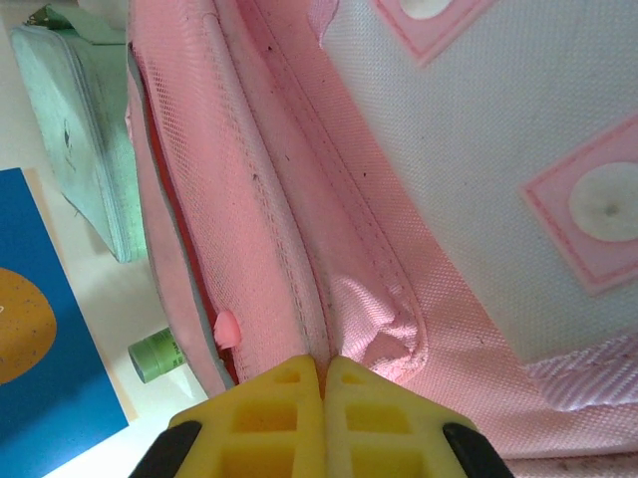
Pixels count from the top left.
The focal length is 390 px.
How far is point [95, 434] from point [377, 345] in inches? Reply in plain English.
Around 25.1 inches.
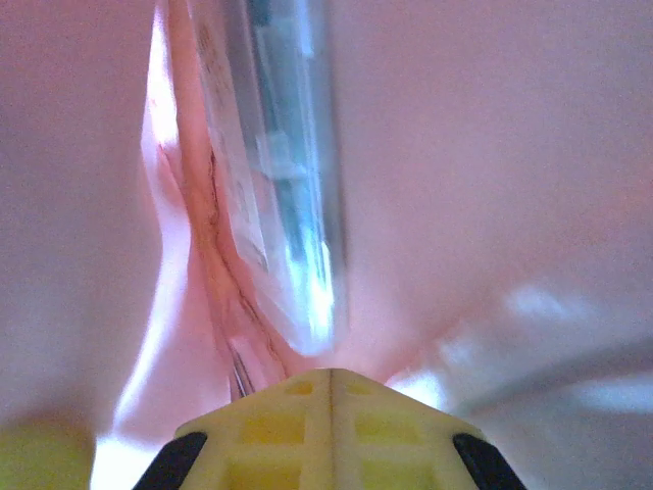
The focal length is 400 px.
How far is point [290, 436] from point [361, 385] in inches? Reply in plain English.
Around 0.7 inches.
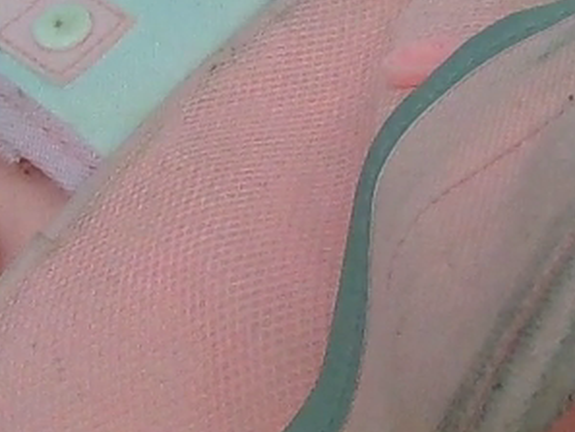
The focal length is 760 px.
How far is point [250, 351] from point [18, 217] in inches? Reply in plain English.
Around 3.0 inches.
